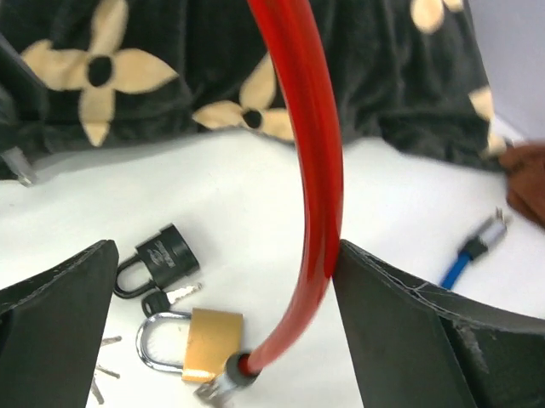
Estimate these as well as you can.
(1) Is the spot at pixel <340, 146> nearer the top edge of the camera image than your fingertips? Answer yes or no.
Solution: yes
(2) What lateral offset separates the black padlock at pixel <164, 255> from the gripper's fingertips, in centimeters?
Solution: left 6.3 cm
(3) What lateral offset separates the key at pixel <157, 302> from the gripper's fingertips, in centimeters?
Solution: left 6.9 cm
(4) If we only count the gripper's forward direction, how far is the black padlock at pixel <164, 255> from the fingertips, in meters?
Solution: 0.117 m
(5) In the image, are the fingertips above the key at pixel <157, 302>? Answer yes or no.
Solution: yes
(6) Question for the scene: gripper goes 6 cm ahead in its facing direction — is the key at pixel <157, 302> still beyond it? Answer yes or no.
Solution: yes
